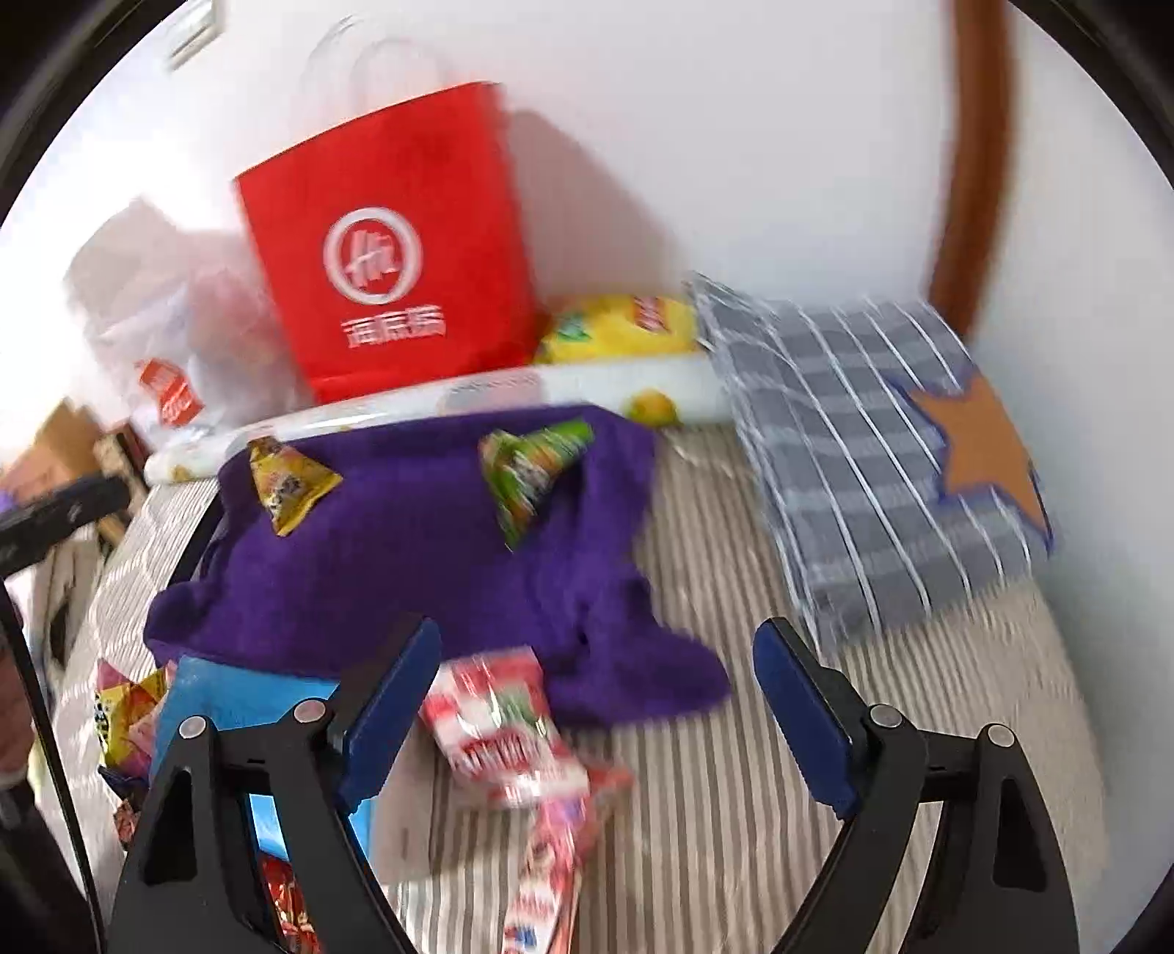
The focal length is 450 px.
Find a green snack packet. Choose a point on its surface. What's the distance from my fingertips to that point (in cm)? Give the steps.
Where the fingertips would meet: at (600, 624), depth ≈ 12.9 cm
Green snack packet: at (519, 468), depth ≈ 25.9 cm
Forward = object depth - fingertip depth = 25.9 - 12.9 = 13.0 cm
Right of the fingertips ≈ -4.5 cm
Down from the fingertips ≈ -5.4 cm
Straight-line distance = √(forward² + right² + down²) = √(13.0² + (-4.5)² + (-5.4)²) = 14.8 cm
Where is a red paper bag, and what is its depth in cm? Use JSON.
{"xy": [385, 227], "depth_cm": 26.2}
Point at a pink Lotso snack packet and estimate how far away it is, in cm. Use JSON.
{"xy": [486, 713], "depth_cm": 16.3}
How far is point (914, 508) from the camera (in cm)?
23.8
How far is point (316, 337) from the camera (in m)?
0.328
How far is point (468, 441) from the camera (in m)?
0.321
